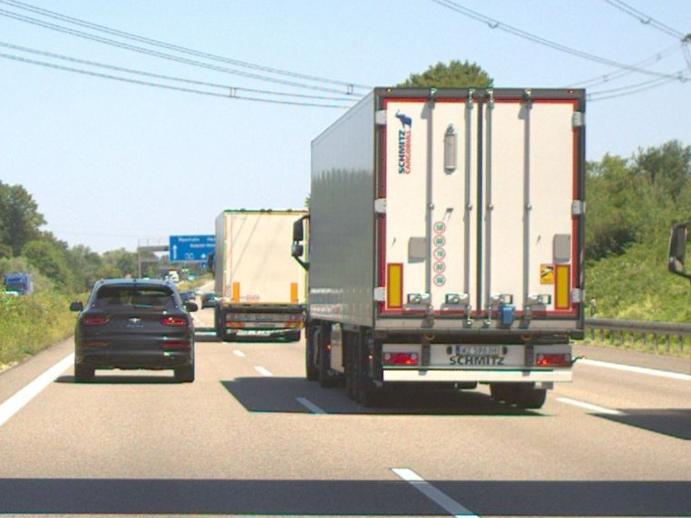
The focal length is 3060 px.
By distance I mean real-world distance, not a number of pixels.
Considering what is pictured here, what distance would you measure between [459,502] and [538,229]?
14.4m

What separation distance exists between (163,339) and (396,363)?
10352mm

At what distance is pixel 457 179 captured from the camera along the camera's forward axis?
120 ft

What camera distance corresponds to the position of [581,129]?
3670cm

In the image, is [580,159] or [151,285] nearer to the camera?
[580,159]

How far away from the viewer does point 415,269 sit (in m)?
36.3

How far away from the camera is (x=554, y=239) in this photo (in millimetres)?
36709

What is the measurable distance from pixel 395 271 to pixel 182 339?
10.8 metres

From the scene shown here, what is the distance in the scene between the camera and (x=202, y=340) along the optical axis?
48.7 metres

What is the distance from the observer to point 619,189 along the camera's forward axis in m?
36.4

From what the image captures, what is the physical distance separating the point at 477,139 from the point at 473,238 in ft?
3.86

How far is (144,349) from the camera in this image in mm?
48228

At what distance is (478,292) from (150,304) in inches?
507

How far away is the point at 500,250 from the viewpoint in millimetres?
36631

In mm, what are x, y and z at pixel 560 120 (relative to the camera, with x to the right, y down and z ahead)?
(2546, -1644, 36677)

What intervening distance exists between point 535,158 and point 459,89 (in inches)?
49.4

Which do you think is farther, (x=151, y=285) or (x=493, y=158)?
(x=151, y=285)

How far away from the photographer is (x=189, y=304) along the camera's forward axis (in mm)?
48590

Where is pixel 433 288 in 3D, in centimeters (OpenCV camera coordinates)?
(104, 36, 3659)

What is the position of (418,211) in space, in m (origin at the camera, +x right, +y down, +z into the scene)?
(0.87, -0.57, 36.58)

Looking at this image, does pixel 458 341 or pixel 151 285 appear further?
pixel 151 285
